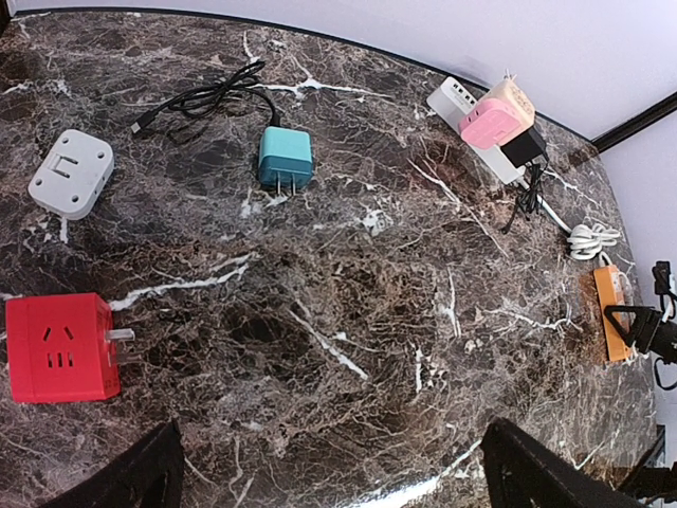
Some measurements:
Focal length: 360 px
**A bar sliding in from the right side of the image would reach which one last, the socket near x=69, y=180 or the white power strip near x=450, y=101?**
the socket

**To line the socket up horizontally with the white power strip in the image, which way should it slide, left or right?**
right

**Suppose the picture is drawn on a screen starting at its bottom row. Which shows up first, the white power strip or the socket?**
the socket

**If the white power strip and the socket were towed in a line straight toward the camera, would the white power strip be in front?**
no

